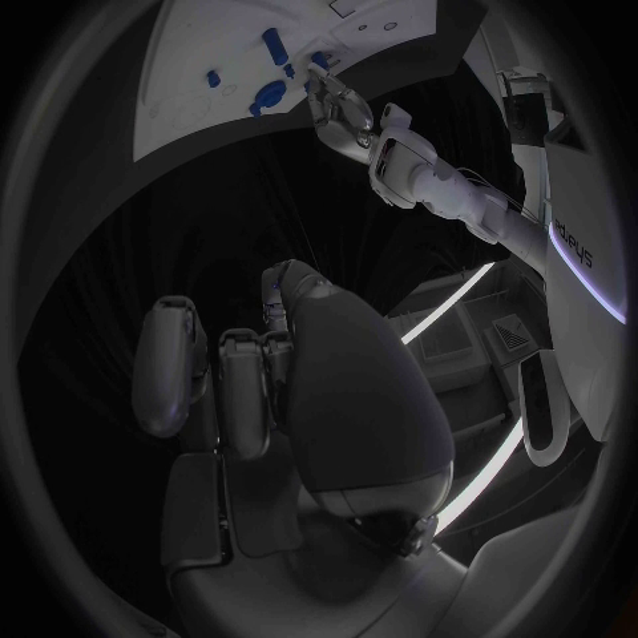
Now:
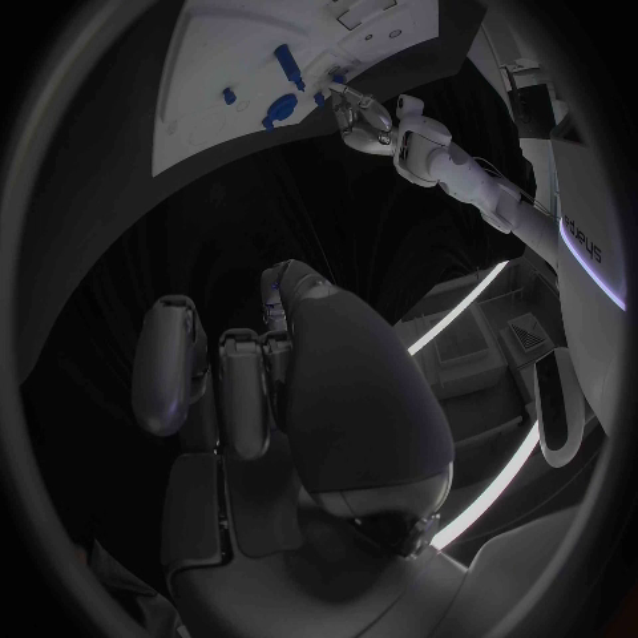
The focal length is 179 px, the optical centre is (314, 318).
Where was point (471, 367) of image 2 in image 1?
[454, 365]
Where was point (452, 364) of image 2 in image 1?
[436, 361]
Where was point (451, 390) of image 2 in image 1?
[434, 386]
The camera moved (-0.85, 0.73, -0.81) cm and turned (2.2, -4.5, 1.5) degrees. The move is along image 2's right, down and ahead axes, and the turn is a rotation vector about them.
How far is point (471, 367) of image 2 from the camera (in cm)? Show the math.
In image 1: (454, 365)
Lens distortion: too large to triangulate
Depth ~ 174.3 cm
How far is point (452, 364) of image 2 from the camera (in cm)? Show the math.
In image 1: (436, 361)
Lens distortion: too large to triangulate
Depth ~ 188.1 cm
